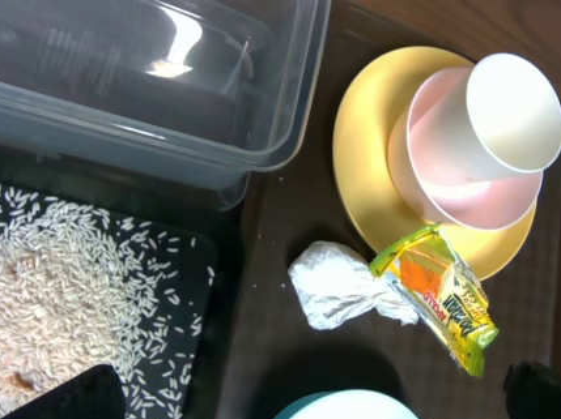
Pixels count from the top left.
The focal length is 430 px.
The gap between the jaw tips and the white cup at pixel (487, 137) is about 21.7 cm.
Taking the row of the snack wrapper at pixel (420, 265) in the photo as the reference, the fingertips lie below it.
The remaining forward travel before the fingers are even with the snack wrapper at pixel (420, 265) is 16.8 cm.
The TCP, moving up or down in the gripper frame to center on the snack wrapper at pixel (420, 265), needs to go 6.6 cm down.
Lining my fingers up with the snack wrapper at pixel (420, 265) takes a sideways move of 7.0 cm right.
